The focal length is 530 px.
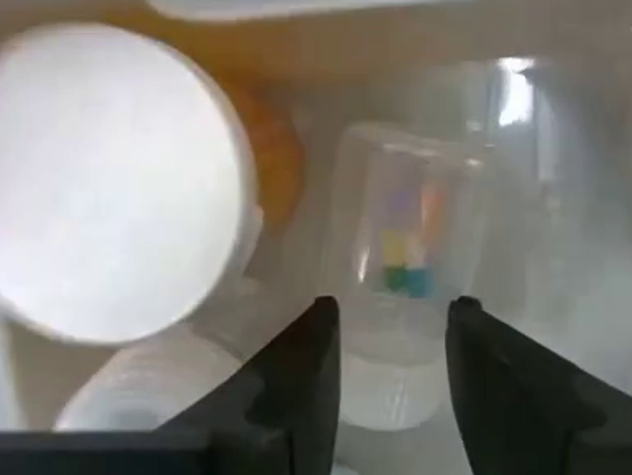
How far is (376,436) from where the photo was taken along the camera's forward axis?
0.511ft

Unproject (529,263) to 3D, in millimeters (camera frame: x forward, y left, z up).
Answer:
(140, -58, -7)

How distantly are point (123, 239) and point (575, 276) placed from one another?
11.5 centimetres

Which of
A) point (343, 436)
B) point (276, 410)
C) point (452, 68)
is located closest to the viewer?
point (276, 410)

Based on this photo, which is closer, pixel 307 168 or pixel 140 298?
pixel 140 298

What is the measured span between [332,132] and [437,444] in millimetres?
94

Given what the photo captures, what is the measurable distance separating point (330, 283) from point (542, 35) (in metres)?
0.086

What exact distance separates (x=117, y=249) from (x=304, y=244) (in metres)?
0.074

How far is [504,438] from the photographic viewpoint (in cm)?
7.4

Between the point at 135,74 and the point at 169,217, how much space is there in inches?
0.82

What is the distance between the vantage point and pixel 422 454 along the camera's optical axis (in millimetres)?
154

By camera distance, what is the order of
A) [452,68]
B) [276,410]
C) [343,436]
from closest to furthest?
[276,410] → [452,68] → [343,436]

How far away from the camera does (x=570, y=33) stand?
12.9 centimetres

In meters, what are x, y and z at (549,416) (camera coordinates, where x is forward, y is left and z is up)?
(0.061, -0.028, -0.021)

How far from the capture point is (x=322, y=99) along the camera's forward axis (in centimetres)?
14.2

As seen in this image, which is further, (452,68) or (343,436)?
(343,436)

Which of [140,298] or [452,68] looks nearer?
[140,298]

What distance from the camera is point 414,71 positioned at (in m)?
0.137

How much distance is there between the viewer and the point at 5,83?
7.9cm

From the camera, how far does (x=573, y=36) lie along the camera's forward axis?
129mm

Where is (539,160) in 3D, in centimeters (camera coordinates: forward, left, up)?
(13.6, -5.9, 2.0)

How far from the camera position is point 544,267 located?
0.458 ft

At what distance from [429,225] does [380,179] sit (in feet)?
0.060
